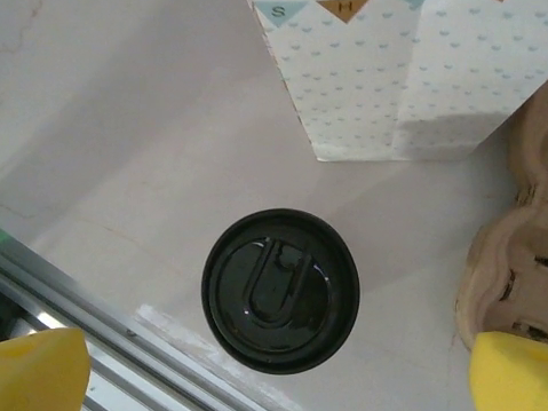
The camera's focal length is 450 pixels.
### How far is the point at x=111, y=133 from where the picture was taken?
40.0 cm.

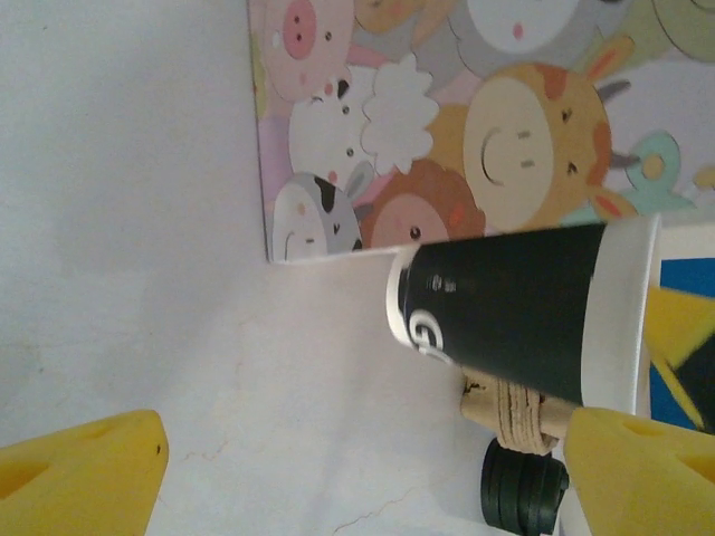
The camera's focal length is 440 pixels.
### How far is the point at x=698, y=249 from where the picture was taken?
75.7 cm.

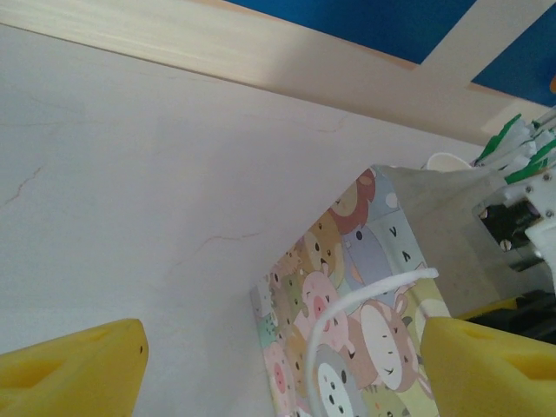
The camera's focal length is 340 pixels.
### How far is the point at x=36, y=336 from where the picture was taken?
31.5 cm.

